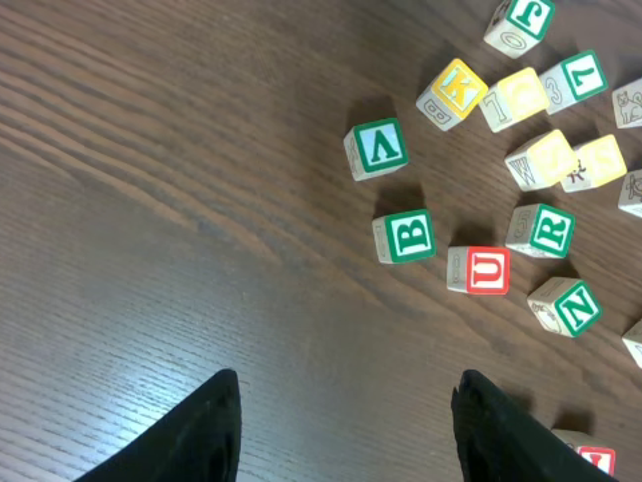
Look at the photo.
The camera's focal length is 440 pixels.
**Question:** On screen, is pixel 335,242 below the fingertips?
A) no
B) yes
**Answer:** A

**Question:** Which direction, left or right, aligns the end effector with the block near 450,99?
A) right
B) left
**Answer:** A

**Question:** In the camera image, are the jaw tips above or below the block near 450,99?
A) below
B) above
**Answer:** A

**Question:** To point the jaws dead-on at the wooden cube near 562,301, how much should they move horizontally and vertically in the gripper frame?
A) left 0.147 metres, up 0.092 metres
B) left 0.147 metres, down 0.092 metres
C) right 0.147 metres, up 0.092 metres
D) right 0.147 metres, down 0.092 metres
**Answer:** D

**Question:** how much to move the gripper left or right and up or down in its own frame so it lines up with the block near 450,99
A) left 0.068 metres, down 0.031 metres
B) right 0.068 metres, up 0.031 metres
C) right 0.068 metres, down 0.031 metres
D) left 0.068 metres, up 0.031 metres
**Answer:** B

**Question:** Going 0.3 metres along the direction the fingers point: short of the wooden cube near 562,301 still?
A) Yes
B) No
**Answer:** B

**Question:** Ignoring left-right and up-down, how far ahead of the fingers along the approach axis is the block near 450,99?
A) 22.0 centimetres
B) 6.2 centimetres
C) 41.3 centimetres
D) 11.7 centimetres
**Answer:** A

